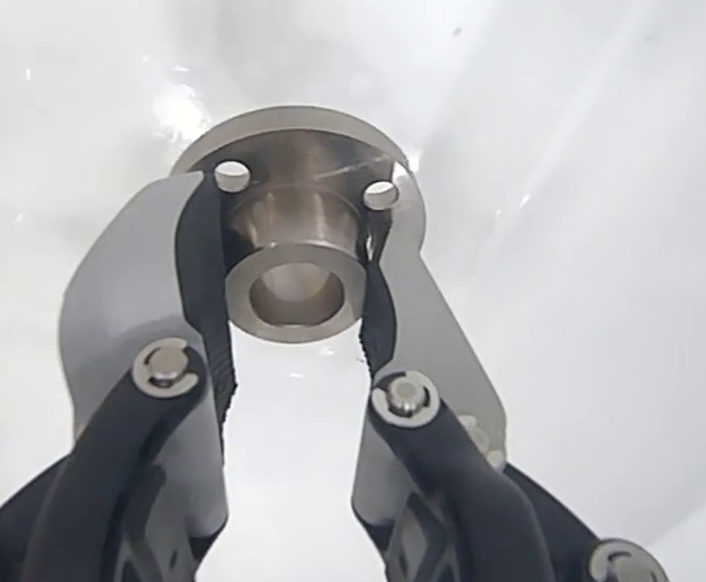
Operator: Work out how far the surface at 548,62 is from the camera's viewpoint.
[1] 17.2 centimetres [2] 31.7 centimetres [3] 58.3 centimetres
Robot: [1] 17.2 centimetres
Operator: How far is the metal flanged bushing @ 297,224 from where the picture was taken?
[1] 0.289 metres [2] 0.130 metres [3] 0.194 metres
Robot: [2] 0.130 metres
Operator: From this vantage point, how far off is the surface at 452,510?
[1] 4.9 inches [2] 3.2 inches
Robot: [2] 3.2 inches
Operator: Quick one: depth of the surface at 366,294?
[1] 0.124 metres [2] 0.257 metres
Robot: [1] 0.124 metres
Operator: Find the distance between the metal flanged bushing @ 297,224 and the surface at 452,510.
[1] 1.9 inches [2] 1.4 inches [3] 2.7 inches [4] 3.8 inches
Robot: [3] 2.7 inches
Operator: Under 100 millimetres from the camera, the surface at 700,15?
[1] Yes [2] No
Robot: [2] No
